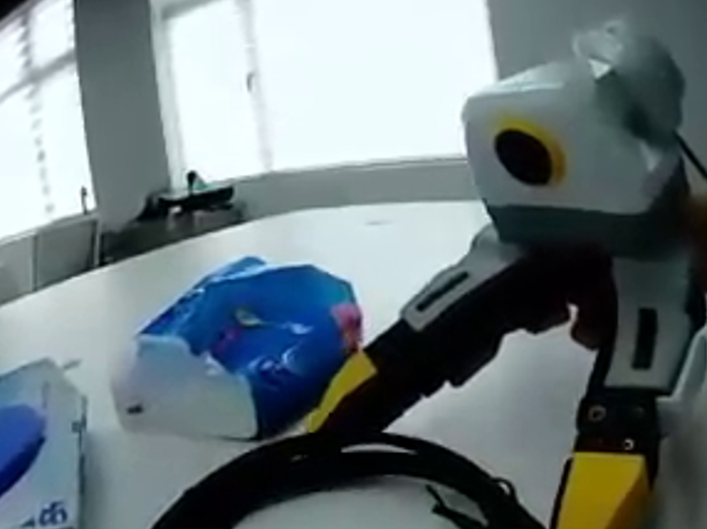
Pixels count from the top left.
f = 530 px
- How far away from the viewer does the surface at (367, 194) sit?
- Estimated at 2.29m.
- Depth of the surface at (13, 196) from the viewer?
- Maybe 3.12m.
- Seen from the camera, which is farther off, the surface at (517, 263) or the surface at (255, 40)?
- The surface at (255, 40) is more distant.
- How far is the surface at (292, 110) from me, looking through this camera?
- 2.37m, roughly.
